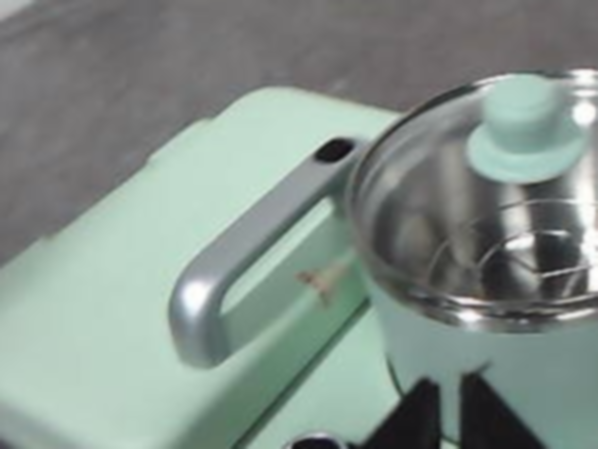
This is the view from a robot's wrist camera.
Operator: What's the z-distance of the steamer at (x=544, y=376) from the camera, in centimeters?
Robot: 34.8cm
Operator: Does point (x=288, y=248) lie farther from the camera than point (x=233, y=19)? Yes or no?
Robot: no
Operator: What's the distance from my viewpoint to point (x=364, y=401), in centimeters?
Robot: 43.5cm
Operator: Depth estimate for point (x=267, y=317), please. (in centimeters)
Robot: 44.3cm
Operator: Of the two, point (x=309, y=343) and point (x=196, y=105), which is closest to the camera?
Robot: point (x=309, y=343)
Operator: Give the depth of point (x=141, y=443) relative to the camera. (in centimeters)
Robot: 41.2cm
